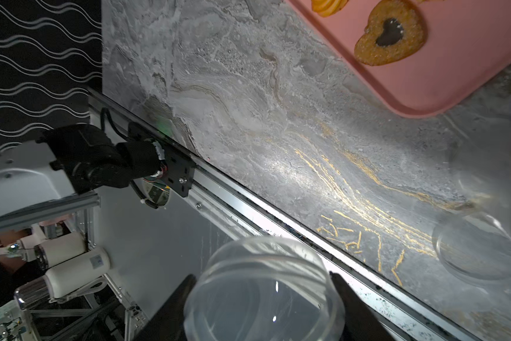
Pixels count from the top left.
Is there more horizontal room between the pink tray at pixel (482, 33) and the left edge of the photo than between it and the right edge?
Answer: yes
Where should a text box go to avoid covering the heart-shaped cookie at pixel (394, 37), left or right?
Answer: left
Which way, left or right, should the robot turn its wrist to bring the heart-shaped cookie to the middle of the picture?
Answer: right
